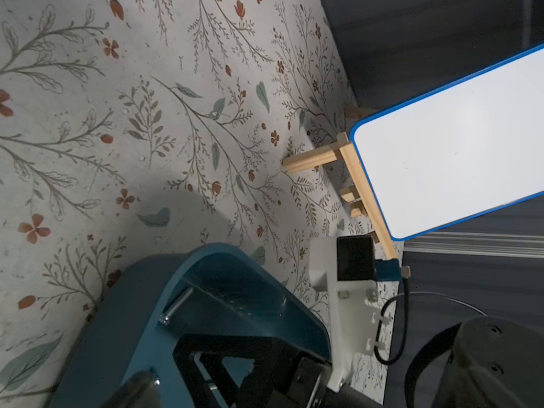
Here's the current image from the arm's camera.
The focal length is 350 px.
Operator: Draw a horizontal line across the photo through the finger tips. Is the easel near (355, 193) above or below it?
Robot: In the photo, the easel near (355, 193) is above the finger tips.
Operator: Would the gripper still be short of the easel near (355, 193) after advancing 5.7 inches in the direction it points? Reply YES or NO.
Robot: YES
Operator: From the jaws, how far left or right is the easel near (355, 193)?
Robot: Around 6.6 centimeters to the right.
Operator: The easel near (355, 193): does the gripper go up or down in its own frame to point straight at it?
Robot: Move down.
